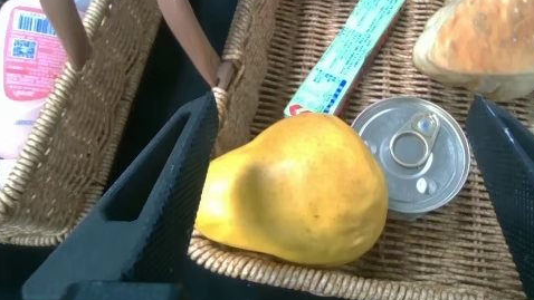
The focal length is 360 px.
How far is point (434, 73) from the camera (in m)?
0.201
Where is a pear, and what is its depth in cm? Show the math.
Position in the image: (295, 190)
Edge pixels: (280, 259), (317, 113)
Span in the image = √((317 - 280)² + (259 - 113)²) = 151 px
Actual span ≈ 6.5 cm
Depth = focal length × actual span / span in the image = 360 × 6.5 / 151 = 15.5 cm
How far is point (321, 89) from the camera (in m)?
0.234
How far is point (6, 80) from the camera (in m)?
0.204
